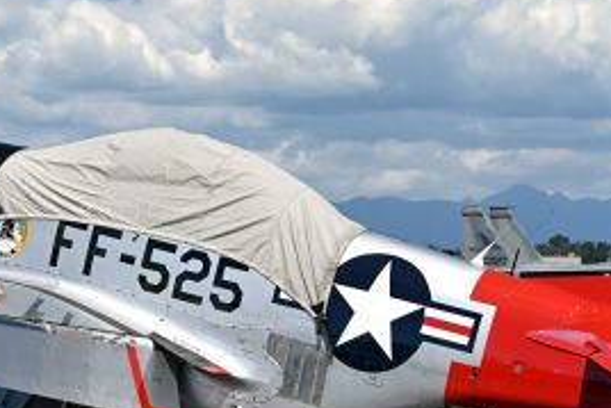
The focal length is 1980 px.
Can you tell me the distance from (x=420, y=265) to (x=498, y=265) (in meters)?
44.1

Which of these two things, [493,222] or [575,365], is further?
[493,222]

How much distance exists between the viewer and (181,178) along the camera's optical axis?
18.9 m

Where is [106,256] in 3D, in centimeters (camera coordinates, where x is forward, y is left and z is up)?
(1901, 192, -50)

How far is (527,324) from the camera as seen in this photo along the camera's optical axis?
17.0m

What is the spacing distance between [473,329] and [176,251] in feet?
10.2

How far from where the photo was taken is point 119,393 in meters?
17.9

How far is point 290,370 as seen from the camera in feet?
59.2

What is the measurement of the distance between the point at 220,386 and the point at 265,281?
3.48 ft

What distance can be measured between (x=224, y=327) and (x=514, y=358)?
112 inches

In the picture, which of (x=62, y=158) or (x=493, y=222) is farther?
(x=493, y=222)

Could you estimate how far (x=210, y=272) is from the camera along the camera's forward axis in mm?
18546

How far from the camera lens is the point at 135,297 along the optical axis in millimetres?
18759

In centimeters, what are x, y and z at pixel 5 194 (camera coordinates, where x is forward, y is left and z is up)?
(1955, 297, 9)

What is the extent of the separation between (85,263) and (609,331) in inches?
207

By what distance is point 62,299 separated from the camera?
740 inches

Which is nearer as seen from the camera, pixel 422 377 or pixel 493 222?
pixel 422 377

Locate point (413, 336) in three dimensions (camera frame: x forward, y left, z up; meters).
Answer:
(17.55, -0.96, -1.17)

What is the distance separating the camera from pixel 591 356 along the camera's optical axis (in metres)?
16.5

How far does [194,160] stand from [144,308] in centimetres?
152

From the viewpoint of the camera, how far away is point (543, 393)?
55.6ft
